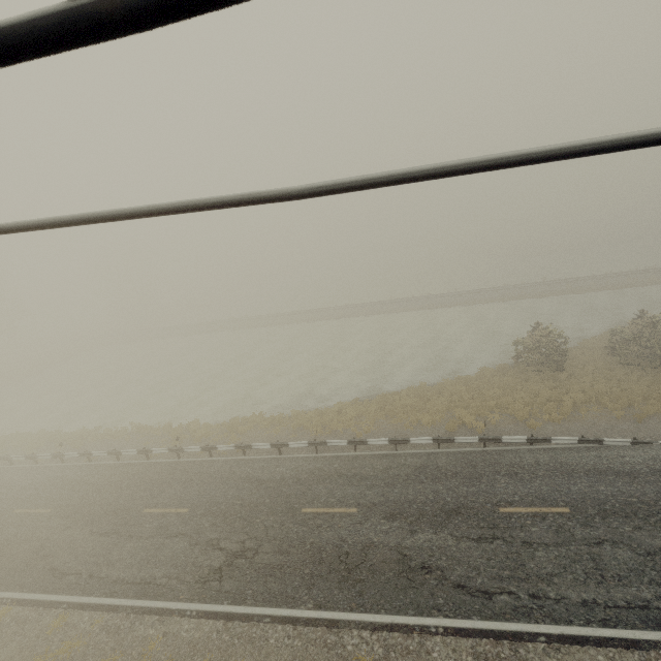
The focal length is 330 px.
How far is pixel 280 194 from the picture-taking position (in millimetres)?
1912

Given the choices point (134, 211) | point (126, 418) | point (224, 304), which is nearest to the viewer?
point (134, 211)

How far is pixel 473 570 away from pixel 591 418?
430 inches

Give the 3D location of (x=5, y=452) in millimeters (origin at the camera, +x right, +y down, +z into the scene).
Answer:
(-22513, 8482, 22906)

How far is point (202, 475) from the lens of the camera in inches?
653

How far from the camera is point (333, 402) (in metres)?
22.8

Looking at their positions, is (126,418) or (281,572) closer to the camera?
(281,572)

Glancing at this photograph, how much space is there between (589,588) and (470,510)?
3.59 metres

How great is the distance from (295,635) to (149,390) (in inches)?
1090

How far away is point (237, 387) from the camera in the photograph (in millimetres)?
28828

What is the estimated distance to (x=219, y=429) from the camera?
840 inches

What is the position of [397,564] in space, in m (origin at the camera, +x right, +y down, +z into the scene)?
(2.14, 7.51, 10.61)

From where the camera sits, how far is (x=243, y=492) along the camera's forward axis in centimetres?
1491

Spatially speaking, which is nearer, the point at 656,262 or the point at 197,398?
the point at 197,398

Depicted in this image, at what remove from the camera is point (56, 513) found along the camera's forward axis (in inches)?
612

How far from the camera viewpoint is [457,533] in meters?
11.3

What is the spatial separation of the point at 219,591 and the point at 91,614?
4.36m

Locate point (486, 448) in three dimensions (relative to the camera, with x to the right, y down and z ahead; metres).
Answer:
(7.19, 5.43, 15.19)

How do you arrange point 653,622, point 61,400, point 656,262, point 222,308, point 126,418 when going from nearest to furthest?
point 653,622
point 126,418
point 61,400
point 656,262
point 222,308

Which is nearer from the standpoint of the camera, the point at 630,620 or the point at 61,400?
the point at 630,620
